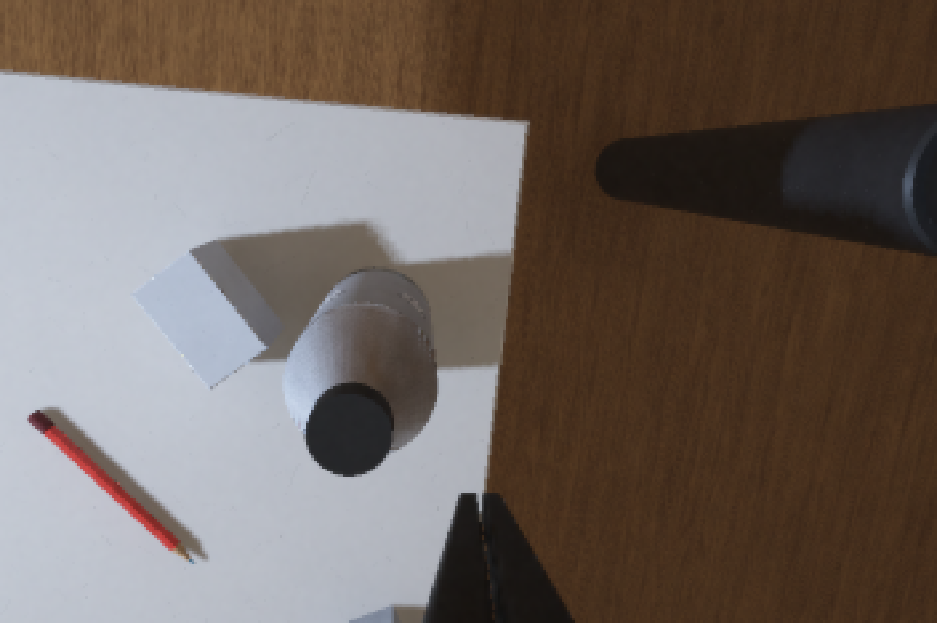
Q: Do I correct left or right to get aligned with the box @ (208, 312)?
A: Left.
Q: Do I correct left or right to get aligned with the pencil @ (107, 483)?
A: Left.
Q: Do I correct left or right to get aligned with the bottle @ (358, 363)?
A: Left.
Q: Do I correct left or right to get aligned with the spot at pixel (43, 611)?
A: Left.
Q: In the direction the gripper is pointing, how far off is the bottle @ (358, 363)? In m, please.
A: 0.137 m from the fingertips.
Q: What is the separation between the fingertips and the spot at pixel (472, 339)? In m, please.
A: roughly 0.299 m
